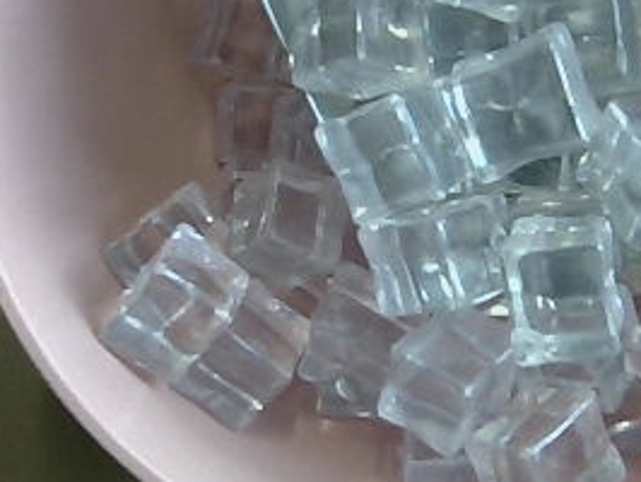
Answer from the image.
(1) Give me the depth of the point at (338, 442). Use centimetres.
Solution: 26.7
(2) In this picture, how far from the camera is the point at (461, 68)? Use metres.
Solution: 0.220
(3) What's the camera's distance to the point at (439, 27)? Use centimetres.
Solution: 21.9
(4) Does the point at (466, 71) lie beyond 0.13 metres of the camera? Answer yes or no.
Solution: Yes
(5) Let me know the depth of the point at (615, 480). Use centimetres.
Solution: 23.3
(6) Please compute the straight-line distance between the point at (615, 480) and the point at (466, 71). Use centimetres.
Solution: 9.2
